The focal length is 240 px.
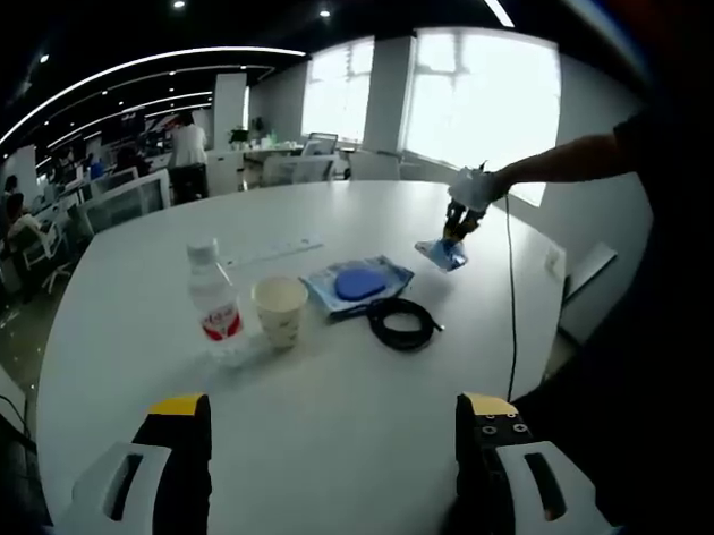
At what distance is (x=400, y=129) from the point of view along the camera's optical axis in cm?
247.3

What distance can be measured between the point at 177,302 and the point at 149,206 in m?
0.716

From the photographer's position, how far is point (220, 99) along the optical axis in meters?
3.249

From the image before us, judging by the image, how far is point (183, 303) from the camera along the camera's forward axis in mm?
360

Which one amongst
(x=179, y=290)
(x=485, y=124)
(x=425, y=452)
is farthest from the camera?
(x=485, y=124)

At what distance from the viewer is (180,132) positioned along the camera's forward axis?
1834 millimetres

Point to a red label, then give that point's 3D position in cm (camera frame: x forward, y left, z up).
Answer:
[222,324], at (23.4, 15.0, -6.3)

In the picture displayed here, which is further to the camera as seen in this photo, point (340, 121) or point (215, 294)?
point (340, 121)

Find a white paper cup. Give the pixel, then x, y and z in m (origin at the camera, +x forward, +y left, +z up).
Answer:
(280,311), at (0.276, 0.092, -0.052)

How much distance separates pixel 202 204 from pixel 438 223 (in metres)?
0.862

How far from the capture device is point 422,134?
2.370 m

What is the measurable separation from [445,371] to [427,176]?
8.145ft

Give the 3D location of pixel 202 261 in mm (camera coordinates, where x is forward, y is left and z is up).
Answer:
(200, 150, 8)

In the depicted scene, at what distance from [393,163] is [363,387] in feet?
5.717

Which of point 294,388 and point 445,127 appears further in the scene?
point 445,127

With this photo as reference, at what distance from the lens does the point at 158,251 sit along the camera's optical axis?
494 mm

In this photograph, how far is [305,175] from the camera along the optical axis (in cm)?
118.0

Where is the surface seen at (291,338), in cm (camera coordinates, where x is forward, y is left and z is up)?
(31.3, 9.0, -9.7)

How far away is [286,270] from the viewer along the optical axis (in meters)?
0.466
